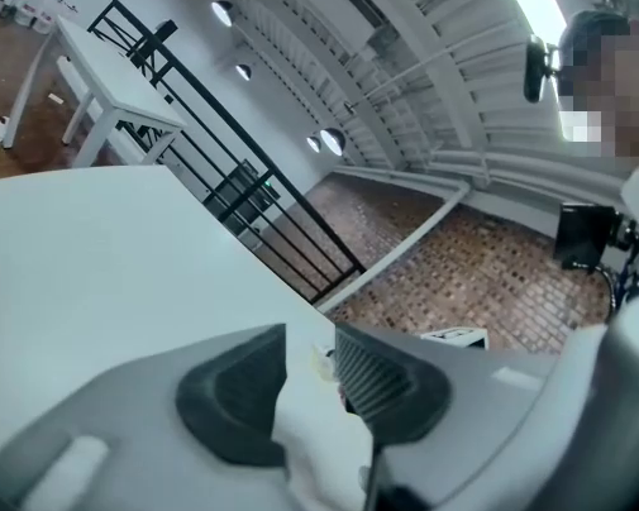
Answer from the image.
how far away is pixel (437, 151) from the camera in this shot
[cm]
Depth: 183 centimeters.
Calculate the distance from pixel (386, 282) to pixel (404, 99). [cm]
I'd say 206 centimeters.
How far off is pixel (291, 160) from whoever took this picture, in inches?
Pixel (291, 160) sits about 182 inches away.
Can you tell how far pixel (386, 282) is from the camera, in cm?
187 centimeters, roughly.
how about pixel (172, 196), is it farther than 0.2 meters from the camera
Yes.
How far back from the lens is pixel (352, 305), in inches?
The depth is 77 inches.
